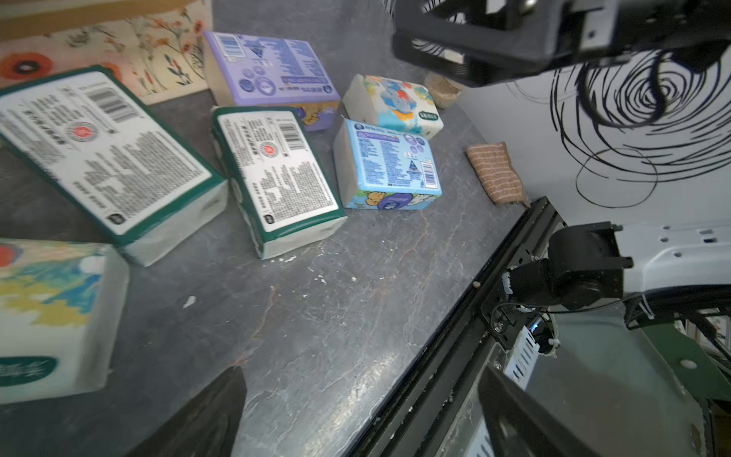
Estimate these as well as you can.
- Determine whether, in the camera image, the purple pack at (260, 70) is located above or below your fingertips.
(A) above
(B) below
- (A) above
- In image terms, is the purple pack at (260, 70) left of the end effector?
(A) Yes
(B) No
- (A) Yes
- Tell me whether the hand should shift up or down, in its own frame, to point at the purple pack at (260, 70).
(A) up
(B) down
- (A) up
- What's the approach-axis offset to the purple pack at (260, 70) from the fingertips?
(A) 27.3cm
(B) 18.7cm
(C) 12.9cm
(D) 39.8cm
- (A) 27.3cm
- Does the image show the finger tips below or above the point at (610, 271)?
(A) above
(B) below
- (B) below
